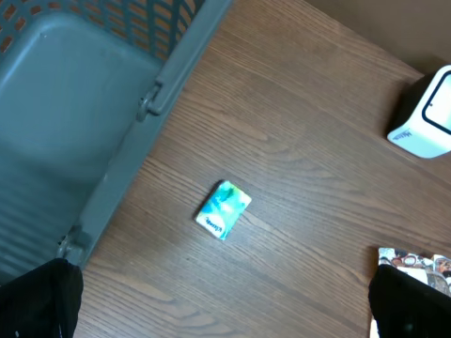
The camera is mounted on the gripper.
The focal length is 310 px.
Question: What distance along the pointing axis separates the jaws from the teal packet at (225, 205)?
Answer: 29.8 cm more.

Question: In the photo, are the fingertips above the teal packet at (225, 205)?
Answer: No.

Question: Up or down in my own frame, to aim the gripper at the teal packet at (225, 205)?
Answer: Move down.

